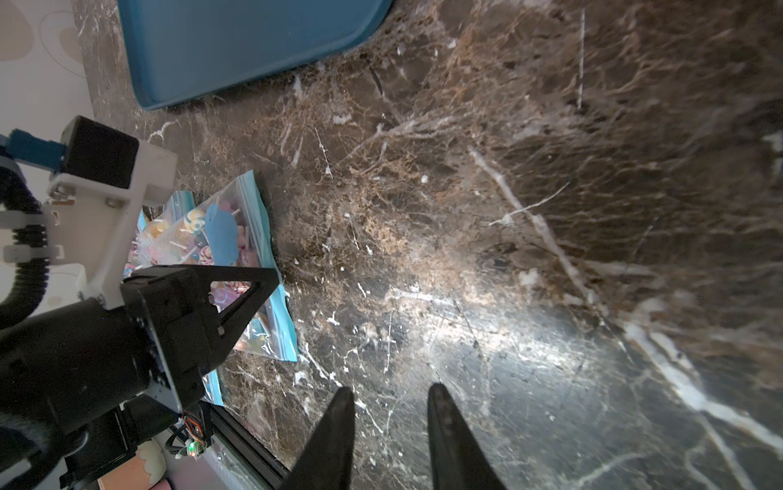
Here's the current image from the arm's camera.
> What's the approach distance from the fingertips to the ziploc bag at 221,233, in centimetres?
16.7 cm.
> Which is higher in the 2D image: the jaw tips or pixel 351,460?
The jaw tips are higher in the 2D image.
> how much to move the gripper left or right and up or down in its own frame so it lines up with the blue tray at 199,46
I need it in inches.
It's 6.9 in to the left and 4.9 in up.
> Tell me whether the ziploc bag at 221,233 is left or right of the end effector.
Looks like left.
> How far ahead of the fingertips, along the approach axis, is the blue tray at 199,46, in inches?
9.1 in.
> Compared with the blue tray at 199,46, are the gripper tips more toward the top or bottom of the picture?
The gripper tips are closer to the bottom edge than the blue tray at 199,46.
